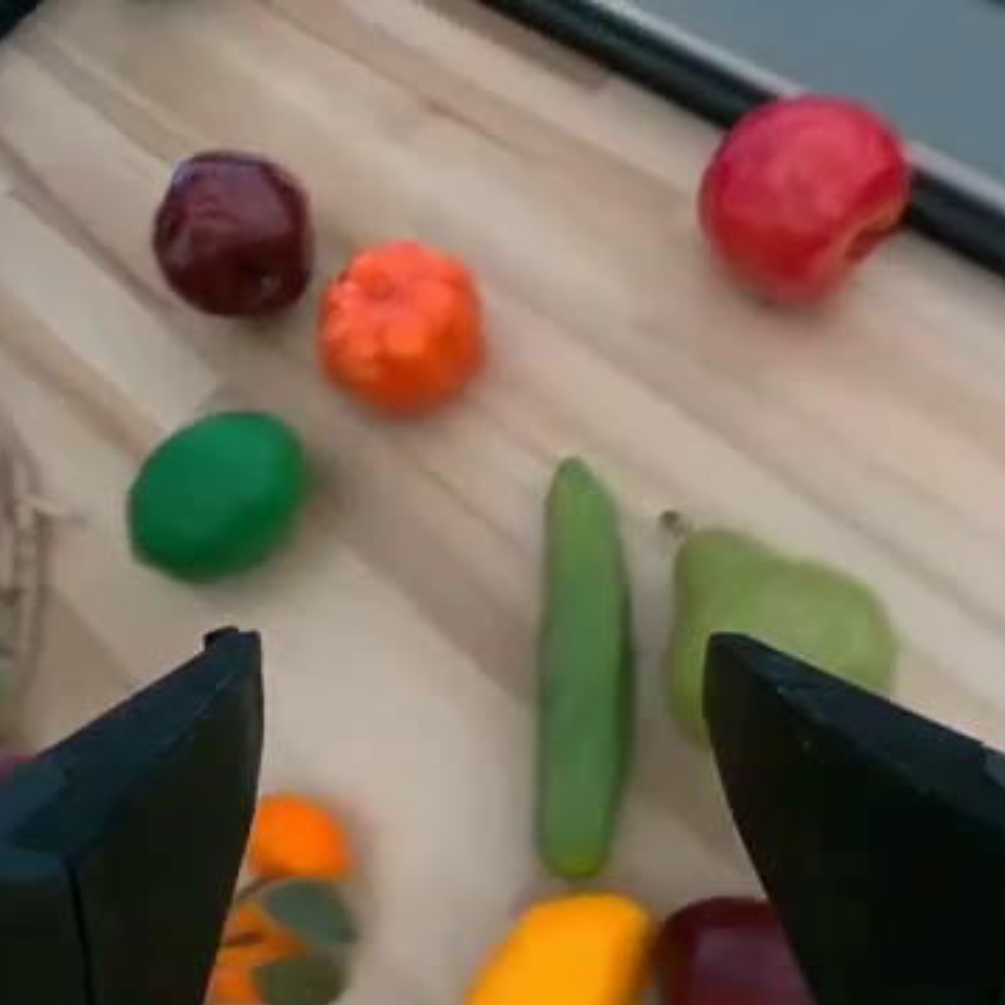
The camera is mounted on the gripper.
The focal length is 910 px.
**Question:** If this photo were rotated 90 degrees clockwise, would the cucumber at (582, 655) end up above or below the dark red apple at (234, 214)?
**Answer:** Below

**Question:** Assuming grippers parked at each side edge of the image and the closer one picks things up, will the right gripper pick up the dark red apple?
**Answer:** No

